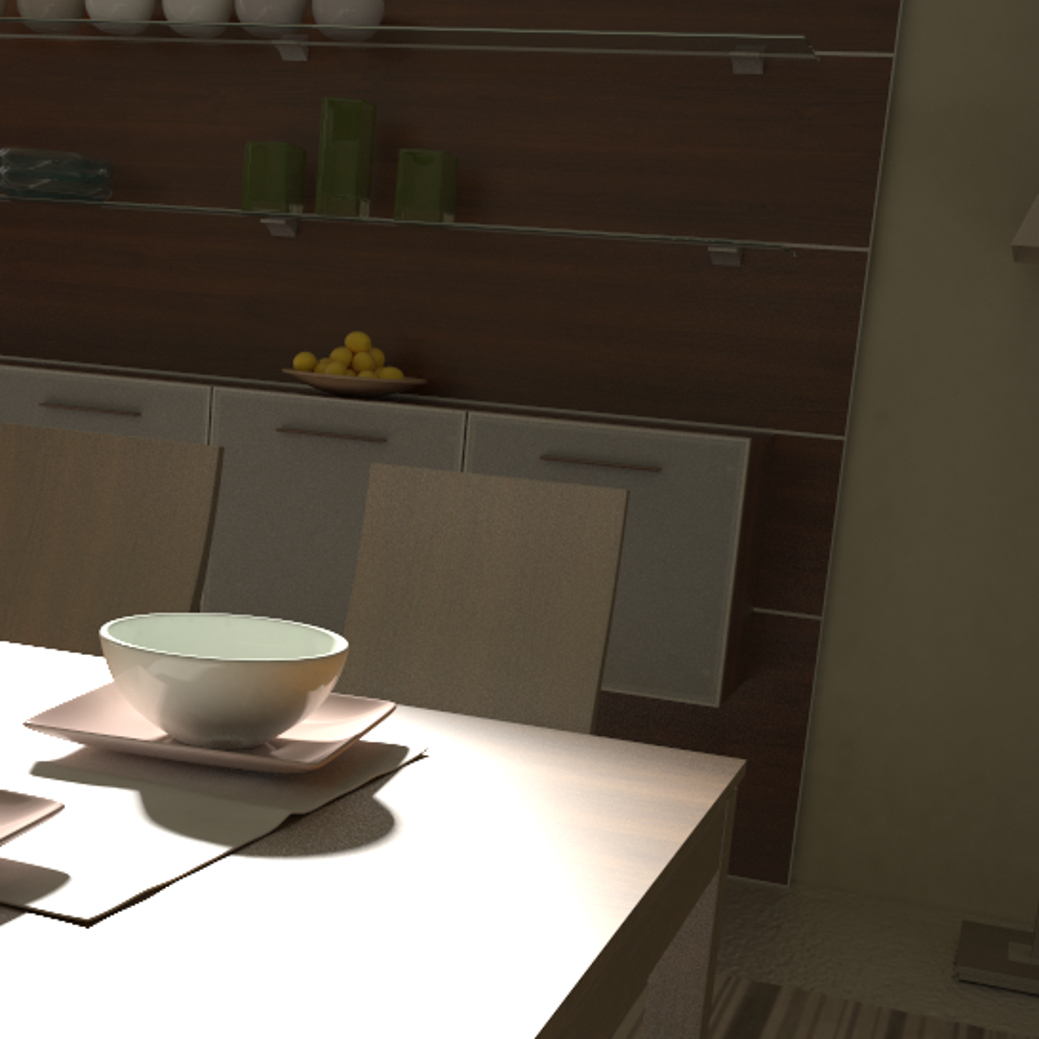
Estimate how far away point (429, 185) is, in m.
3.767
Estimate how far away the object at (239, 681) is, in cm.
159.7
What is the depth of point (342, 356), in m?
3.825
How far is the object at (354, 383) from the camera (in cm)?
390.5
